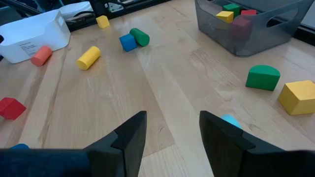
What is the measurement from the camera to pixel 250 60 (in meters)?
0.293

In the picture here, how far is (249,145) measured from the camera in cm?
6.0

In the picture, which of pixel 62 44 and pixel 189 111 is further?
pixel 62 44

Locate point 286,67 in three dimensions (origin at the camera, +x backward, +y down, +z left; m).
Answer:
(-0.263, -0.037, -0.215)

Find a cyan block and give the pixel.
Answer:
(230, 120)

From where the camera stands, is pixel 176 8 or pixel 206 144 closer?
pixel 206 144

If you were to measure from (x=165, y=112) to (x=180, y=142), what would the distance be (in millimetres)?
56

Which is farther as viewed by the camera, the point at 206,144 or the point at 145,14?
the point at 145,14

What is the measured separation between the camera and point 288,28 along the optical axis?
284mm

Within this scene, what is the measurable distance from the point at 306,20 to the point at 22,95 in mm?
619

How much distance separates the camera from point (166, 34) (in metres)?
0.430

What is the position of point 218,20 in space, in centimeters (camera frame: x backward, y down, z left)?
(-31.2, -13.6, -11.9)

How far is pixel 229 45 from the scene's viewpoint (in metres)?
0.313

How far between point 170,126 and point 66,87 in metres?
0.250

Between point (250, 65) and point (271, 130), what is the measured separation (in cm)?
13.3

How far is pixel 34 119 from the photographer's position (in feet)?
0.952

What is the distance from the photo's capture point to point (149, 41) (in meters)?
0.419

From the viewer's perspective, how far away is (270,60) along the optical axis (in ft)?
0.929
